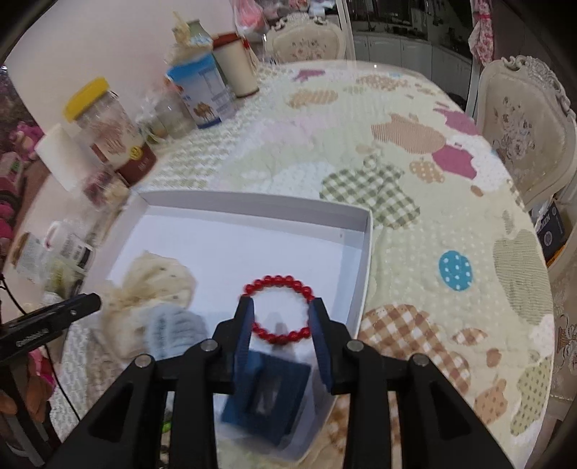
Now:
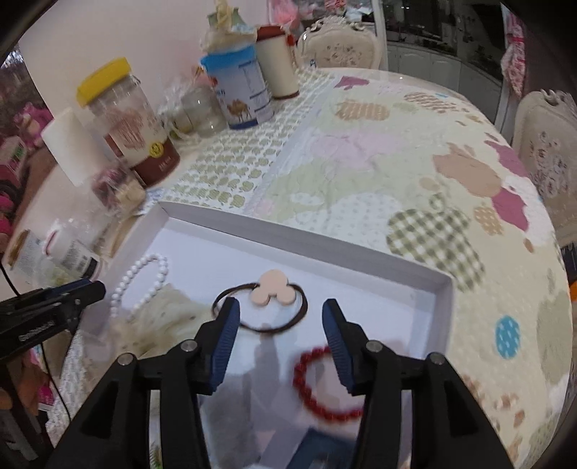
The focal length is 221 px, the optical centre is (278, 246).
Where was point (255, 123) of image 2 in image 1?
[218, 121]
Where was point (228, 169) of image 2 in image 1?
[195, 161]
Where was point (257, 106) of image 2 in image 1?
[218, 106]
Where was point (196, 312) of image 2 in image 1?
[166, 264]
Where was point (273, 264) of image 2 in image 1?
[226, 225]
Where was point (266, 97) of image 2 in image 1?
[226, 97]
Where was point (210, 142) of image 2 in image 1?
[181, 142]
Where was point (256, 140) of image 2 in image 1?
[218, 135]
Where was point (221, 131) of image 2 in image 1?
[190, 131]
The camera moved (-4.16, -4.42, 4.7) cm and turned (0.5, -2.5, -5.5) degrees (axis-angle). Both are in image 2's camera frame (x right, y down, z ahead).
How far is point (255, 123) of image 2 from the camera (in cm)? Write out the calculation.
Match in image 1: (218, 121)
Lens distortion: too large to triangulate
Depth by eye: about 38.1 cm
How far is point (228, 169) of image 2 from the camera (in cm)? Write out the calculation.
Match in image 1: (195, 161)
Lens distortion: too large to triangulate
Depth by eye: about 31.6 cm
